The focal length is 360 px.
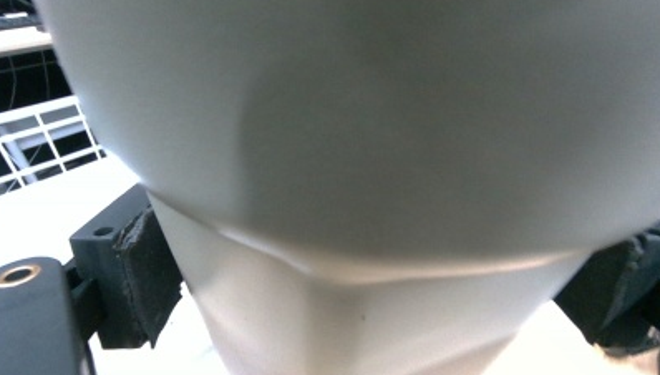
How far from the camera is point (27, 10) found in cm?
149.2

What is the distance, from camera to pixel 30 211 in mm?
234

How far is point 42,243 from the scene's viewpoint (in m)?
0.208

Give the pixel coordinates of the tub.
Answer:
(377, 145)

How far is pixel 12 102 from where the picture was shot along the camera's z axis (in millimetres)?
1568

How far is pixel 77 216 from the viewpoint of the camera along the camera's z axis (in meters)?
0.229

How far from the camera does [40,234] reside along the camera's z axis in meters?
0.214

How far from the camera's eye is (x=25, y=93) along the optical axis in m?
1.588
